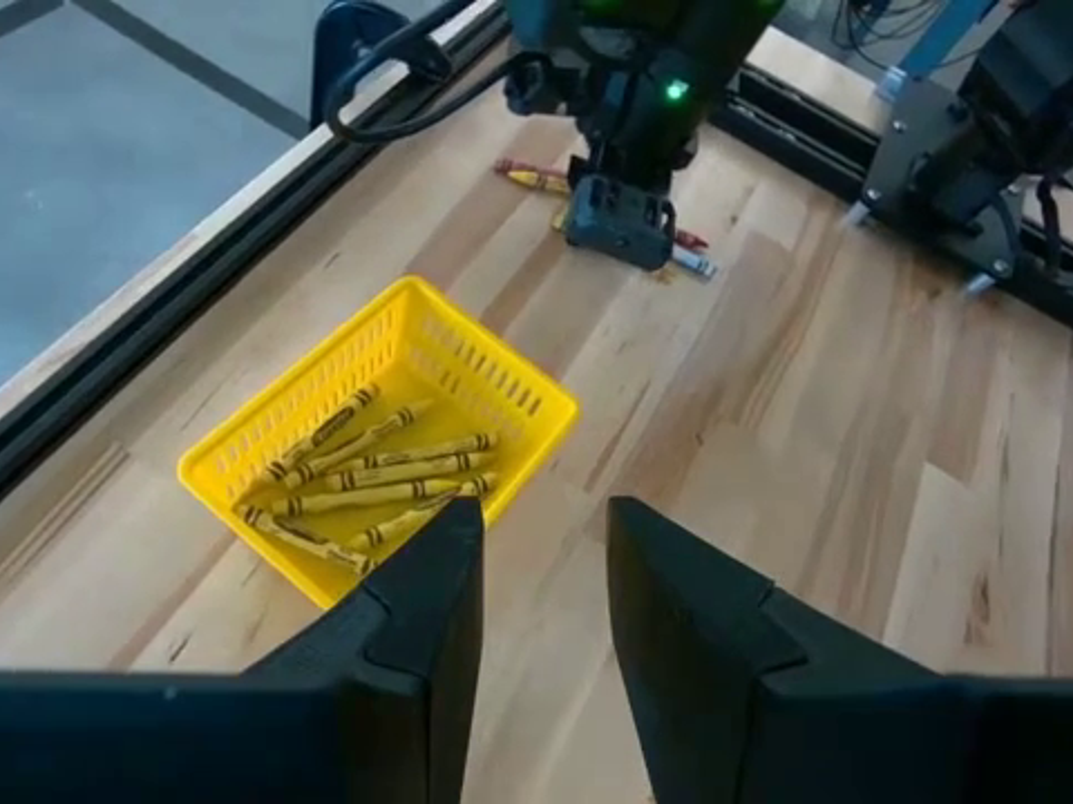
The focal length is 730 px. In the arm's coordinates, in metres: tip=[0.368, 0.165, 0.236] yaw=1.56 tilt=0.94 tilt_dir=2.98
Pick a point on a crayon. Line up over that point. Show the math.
Crayon: at (309, 470)
Where the gripper would land: (401, 755)
Offset right in the picture ≈ -0.054 m
Offset up in the picture ≈ 0.124 m
Picture right, in the arm's axes = (cos(yaw), sin(yaw)) = (cos(1.56), sin(1.56)) = (0.011, 1.000)
Picture up, in the arm's axes = (-sin(yaw), cos(yaw)) = (-1.000, 0.011)
Move = offset right × picture right + offset up × picture up = -0.054 × (0.011, 1.000) + 0.124 × (-1.000, 0.011) = (-0.125, -0.053) m
New position = tip + move = (0.368, 0.165) + (-0.125, -0.053) = (0.243, 0.112) m
Length of the move = √((-0.125)² + (-0.053)²) = 0.136 m
Lined up to begin with (within 0.02 m)? 0.136 ≥ 0.02, so no
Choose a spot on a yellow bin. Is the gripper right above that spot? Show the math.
Yellow bin: at (414, 347)
Where the gripper would land: (401, 755)
Offset right in the picture ≈ -0.007 m
Offset up in the picture ≈ 0.197 m
Picture right, in the arm's axes = (cos(yaw), sin(yaw)) = (cos(1.56), sin(1.56)) = (0.011, 1.000)
Picture up, in the arm's axes = (-sin(yaw), cos(yaw)) = (-1.000, 0.011)
Move = offset right × picture right + offset up × picture up = -0.007 × (0.011, 1.000) + 0.197 × (-1.000, 0.011) = (-0.197, -0.005) m
New position = tip + move = (0.368, 0.165) + (-0.197, -0.005) = (0.171, 0.160) m
Length of the move = √((-0.197)² + (-0.005)²) = 0.197 m
Lined up (within 0.02 m)? 0.197 ≥ 0.02, so no
